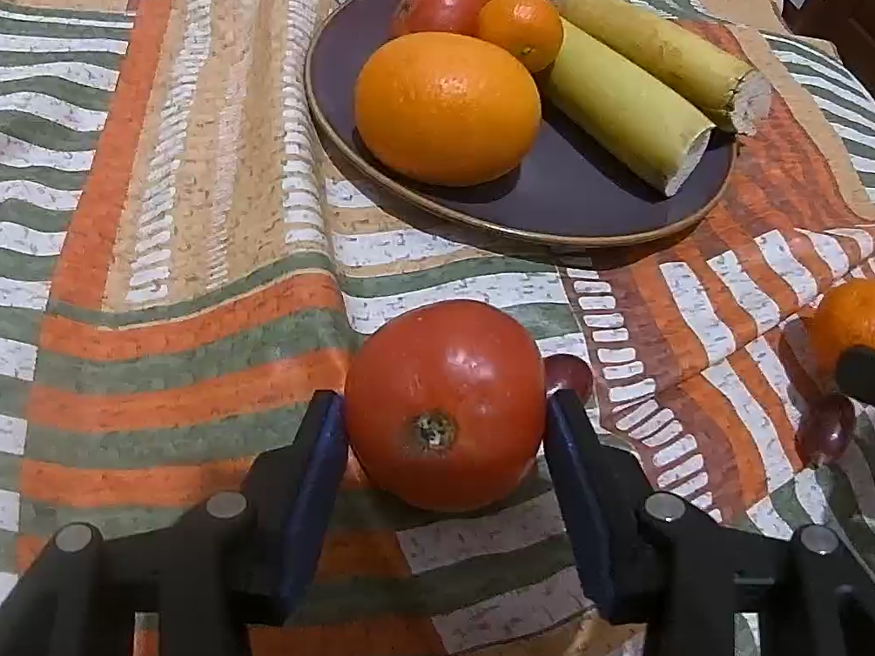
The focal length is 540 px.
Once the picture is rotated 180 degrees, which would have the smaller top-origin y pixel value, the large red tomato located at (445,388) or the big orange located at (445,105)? the large red tomato
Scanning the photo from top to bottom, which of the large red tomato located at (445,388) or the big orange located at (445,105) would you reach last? the large red tomato
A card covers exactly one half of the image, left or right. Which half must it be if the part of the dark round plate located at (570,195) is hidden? right
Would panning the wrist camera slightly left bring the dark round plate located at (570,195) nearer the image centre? no
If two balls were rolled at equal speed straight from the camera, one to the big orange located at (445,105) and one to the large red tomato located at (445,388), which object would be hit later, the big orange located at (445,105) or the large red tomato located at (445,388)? the big orange
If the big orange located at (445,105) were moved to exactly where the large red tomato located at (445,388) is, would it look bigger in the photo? yes
